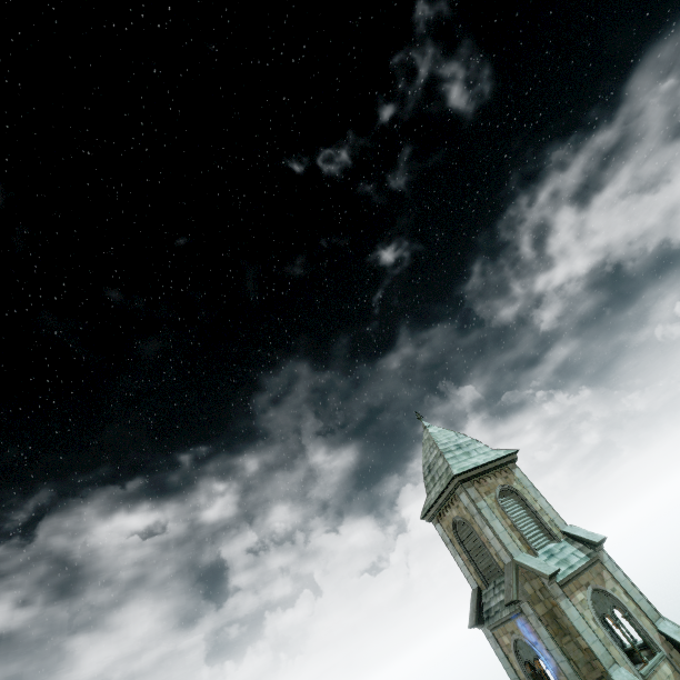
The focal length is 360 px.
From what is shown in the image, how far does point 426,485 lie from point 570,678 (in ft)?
38.2

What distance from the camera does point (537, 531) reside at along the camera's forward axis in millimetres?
19392

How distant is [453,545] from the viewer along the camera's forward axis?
72.0 feet

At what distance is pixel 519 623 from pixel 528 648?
1.14 metres

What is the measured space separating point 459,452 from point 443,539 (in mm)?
5750

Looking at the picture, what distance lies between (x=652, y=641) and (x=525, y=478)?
864 centimetres

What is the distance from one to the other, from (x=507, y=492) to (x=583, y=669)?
8.08m

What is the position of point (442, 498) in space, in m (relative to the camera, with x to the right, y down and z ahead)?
(6.71, 10.87, 22.08)

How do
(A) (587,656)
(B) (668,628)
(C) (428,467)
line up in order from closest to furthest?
(A) (587,656) < (B) (668,628) < (C) (428,467)

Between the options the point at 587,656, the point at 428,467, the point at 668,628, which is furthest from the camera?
the point at 428,467

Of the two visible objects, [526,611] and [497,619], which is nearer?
[526,611]

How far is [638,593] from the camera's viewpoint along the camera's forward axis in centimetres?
1688

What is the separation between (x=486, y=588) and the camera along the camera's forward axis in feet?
64.5

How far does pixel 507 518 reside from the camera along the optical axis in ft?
64.4

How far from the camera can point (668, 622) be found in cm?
1597

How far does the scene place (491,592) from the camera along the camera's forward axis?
754 inches

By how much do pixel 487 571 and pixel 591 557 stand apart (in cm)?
546

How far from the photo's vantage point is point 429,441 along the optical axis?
2533 cm

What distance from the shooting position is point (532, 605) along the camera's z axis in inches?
644

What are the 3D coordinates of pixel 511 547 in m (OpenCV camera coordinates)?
(9.35, 11.78, 18.37)

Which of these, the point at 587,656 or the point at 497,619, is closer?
the point at 587,656

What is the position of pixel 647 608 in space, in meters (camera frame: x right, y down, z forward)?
(15.14, 13.70, 16.41)

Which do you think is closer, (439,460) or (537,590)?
(537,590)
